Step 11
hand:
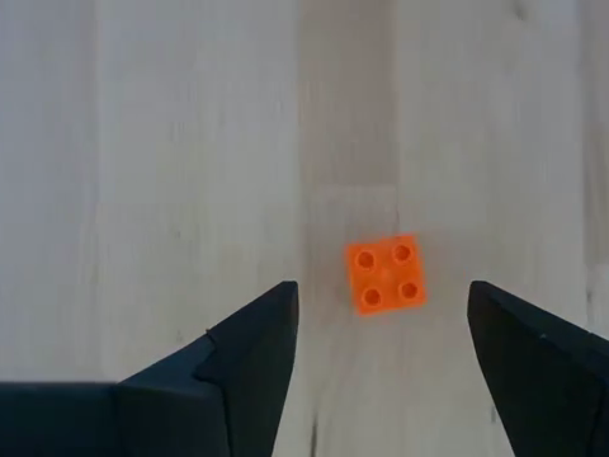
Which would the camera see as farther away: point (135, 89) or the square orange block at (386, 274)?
Point (135, 89)
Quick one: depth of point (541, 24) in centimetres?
~19.9 cm
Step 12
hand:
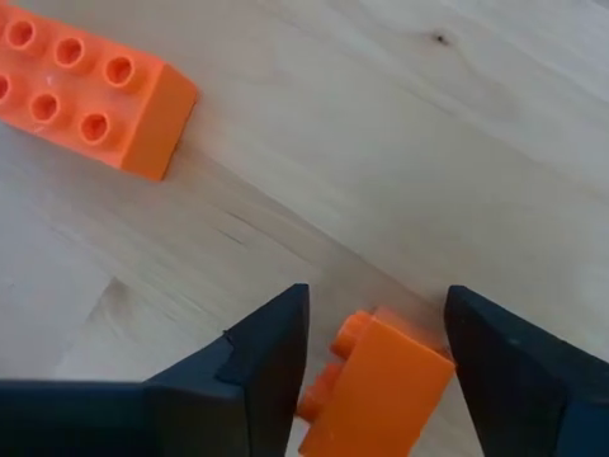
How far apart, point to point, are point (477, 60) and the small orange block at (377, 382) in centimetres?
~8.4 cm
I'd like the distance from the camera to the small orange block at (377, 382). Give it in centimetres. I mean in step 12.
~8.1 cm
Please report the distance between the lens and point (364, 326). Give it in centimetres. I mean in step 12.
~8.4 cm
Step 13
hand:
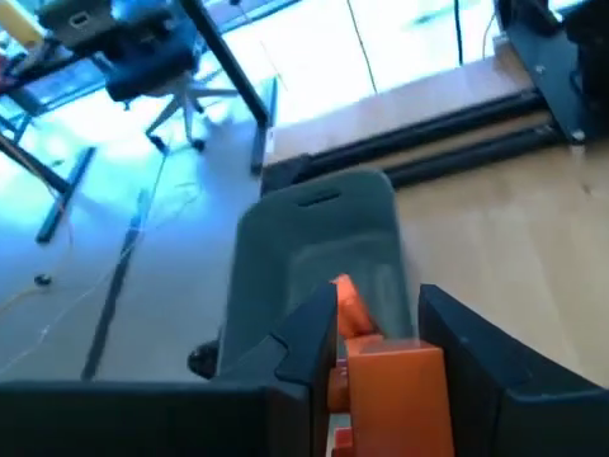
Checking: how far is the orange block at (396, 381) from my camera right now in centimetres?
~8.1 cm
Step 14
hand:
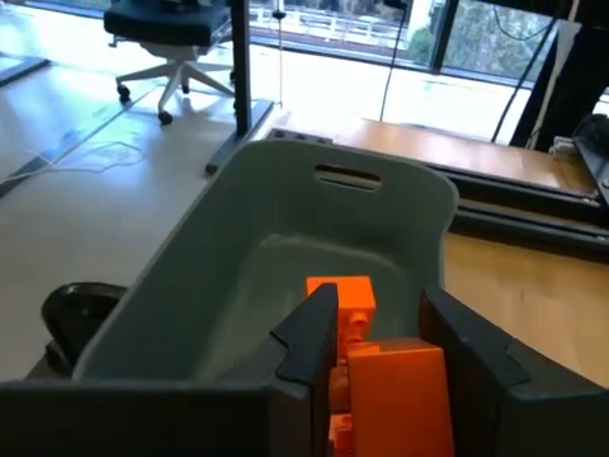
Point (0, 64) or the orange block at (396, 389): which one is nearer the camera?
The orange block at (396, 389)
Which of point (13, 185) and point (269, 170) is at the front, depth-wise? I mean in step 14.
Point (269, 170)
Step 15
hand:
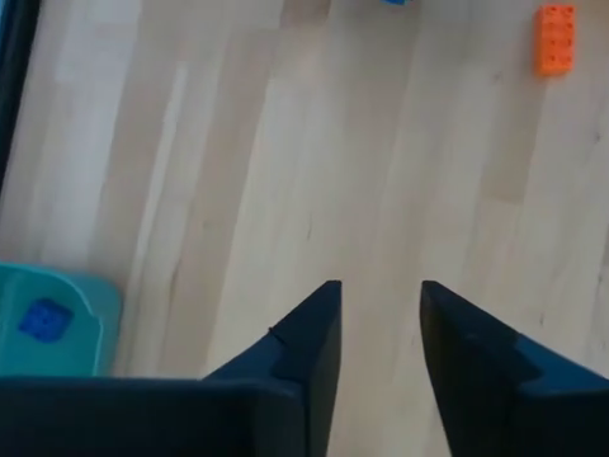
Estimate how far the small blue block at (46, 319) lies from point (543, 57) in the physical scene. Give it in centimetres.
~54.6 cm
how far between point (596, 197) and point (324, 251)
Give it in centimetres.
~28.9 cm
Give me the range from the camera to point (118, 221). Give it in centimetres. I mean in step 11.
~20.0 cm
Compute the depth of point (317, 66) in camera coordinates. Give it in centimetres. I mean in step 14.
~285.6 cm
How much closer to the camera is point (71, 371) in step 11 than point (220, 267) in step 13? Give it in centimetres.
155.3 cm
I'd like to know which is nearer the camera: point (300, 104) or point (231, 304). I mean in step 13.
Point (231, 304)
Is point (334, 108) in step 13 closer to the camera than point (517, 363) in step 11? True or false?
False
